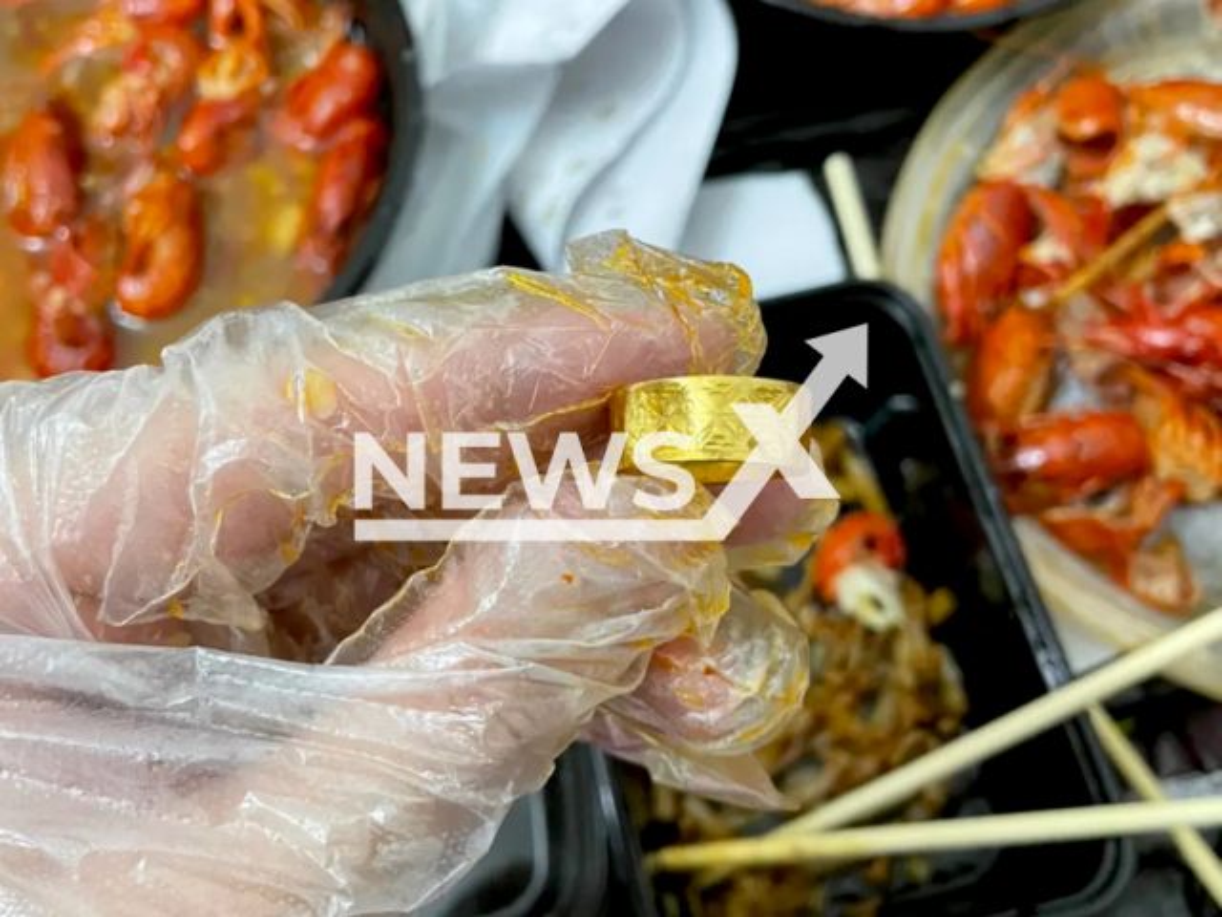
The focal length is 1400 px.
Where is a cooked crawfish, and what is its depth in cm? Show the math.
Pixel: (982, 256)
Opposite edges: (953, 342), (1005, 182)
Size in the image = √((1005 − 953)² + (342 − 182)²) = 168 px
Real size ≈ 3.3 cm
Depth = focal length × real size ÷ size in the image = 1400 × 3.3 ÷ 168 = 27.5 cm
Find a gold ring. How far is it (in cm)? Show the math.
Pixel: (697, 421)
Opposite edges: (611, 425), (808, 430)
Size in the image = √((808 − 611)² + (430 − 425)²) = 197 px
Real size ≈ 2.3 cm
Depth = focal length × real size ÷ size in the image = 1400 × 2.3 ÷ 197 = 16.3 cm
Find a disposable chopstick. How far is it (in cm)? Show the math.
Pixel: (852, 216)
Opposite edges: (835, 153), (869, 279)
Size in the image = √((869 − 835)² + (279 − 153)²) = 131 px
Real size ≈ 2.5 cm
Depth = focal length × real size ÷ size in the image = 1400 × 2.5 ÷ 131 = 26.7 cm
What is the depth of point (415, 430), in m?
0.175
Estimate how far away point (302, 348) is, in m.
0.174
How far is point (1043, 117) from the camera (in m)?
0.287
